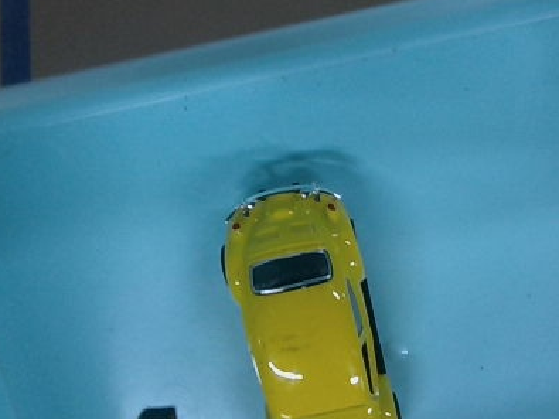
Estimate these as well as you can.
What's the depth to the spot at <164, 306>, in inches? Roughly 9.4in
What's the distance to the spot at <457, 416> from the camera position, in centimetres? Roughly 24.4cm
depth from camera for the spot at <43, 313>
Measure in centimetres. Roughly 24.2cm
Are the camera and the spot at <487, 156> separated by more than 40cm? No
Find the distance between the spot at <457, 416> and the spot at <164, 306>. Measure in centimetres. Roughly 11.6cm
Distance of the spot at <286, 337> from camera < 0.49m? Yes
